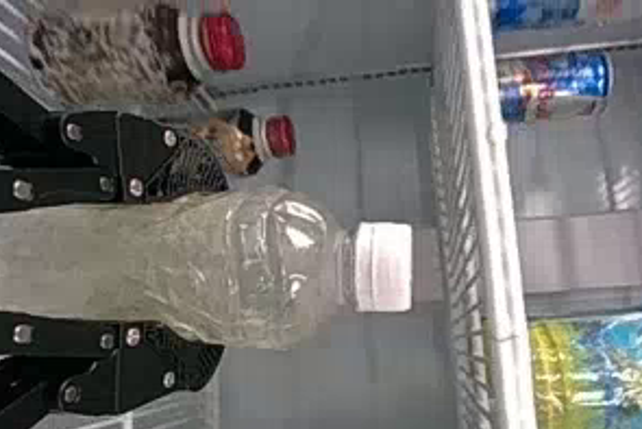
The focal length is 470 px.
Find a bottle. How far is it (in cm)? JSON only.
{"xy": [236, 266], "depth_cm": 14.1}
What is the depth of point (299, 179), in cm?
60.0
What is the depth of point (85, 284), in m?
0.141
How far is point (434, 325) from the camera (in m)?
0.550
